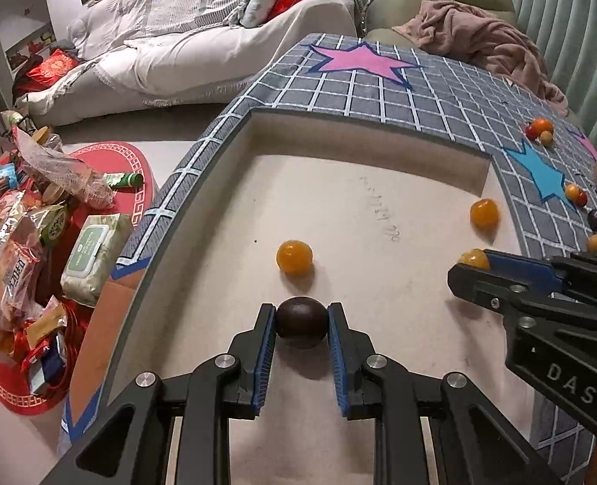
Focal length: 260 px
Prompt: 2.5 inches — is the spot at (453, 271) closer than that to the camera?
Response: No

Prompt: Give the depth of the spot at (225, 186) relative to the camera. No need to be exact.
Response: I'd estimate 17 centimeters.

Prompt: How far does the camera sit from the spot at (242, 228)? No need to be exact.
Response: I'd estimate 17 centimeters.

